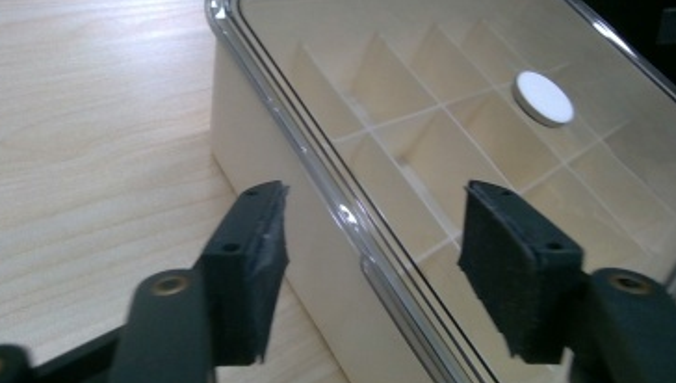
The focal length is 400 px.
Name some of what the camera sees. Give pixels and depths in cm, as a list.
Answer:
- disc (545, 99): 20.7 cm

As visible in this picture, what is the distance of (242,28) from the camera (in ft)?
0.506

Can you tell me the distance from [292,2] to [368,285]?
0.136 m

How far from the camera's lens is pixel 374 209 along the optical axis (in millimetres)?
127

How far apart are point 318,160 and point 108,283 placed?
0.105 meters

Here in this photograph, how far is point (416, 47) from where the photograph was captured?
0.937 ft

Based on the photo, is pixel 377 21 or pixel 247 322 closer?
pixel 247 322

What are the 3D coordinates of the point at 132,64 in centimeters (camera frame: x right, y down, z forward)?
(-11.7, -7.3, 22.8)

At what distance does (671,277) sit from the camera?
0.568 ft

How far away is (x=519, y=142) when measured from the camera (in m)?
0.257

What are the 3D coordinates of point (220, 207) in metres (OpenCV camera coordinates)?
(-0.058, 0.008, 0.199)

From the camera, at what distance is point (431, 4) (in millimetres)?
258

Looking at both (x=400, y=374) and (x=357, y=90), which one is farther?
(x=357, y=90)

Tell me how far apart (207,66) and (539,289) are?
0.762 feet

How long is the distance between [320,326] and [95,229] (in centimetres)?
10.6

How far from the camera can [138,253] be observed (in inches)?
6.85

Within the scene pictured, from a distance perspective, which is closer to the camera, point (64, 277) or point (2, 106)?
point (64, 277)

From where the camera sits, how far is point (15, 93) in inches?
7.59
